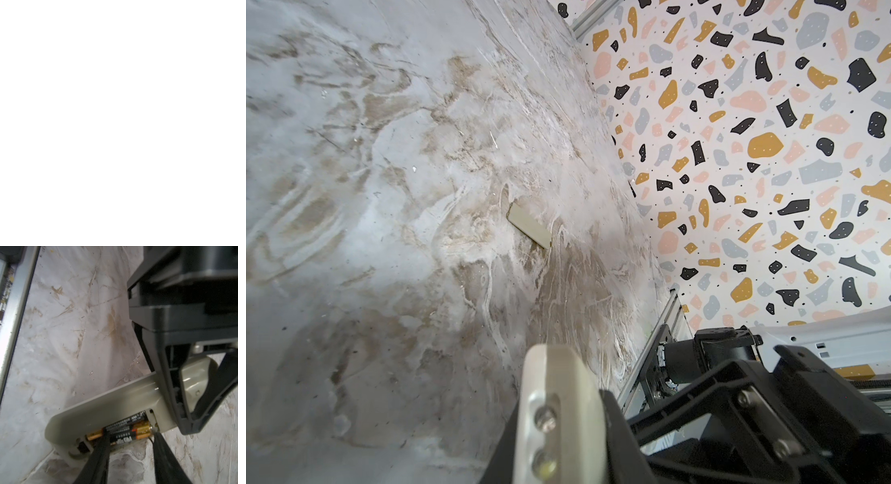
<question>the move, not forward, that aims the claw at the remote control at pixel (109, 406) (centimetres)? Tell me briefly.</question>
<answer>1.4cm to the left and 2.2cm up, roughly.</answer>
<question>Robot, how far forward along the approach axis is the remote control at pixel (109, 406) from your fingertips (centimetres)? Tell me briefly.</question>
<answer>0.7cm forward.</answer>
